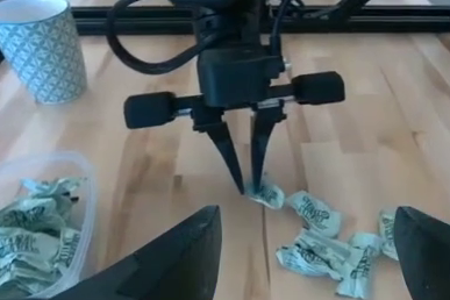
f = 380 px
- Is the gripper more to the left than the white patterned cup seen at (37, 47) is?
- Nope.
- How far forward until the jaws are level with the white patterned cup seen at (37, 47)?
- About 320 millimeters along the axis.
